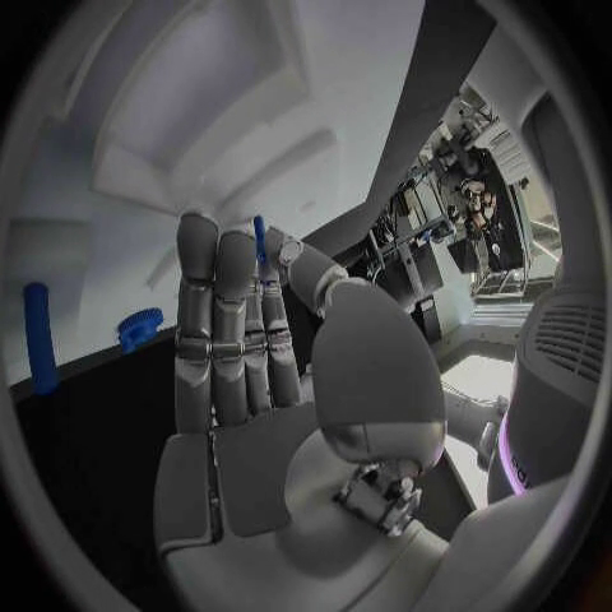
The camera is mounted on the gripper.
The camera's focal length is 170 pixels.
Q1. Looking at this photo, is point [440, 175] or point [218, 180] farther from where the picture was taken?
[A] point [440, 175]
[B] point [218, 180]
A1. [A] point [440, 175]

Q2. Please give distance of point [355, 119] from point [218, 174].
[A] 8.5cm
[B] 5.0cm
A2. [A] 8.5cm

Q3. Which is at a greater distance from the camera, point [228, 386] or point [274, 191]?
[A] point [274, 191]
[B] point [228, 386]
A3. [A] point [274, 191]

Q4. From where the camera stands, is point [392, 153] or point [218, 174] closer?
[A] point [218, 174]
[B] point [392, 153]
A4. [A] point [218, 174]

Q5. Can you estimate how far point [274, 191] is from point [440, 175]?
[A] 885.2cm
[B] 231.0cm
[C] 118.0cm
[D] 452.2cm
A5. [B] 231.0cm

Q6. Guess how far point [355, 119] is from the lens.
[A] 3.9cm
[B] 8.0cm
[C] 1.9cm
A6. [B] 8.0cm

